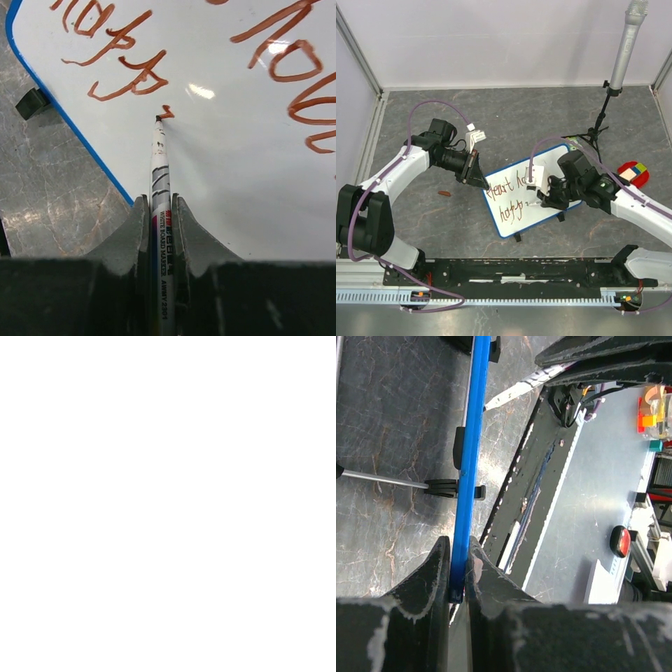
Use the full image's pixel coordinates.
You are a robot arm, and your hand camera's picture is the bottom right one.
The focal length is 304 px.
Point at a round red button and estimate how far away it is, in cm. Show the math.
Pixel: (619, 541)
Edge pixels: (620, 525), (620, 557)
Apparent size = 557 − 525 = 32 px
Real size ≈ 7.4 cm
Distance from the camera = focal length × real size ÷ apparent size = 304 × 7.4 ÷ 32 = 70.3 cm
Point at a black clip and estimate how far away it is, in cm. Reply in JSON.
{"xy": [450, 488], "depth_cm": 31.1}
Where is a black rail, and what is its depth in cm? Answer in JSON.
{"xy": [527, 483], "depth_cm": 43.1}
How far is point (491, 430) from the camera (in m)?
0.366
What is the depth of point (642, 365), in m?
0.194
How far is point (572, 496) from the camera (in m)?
0.538
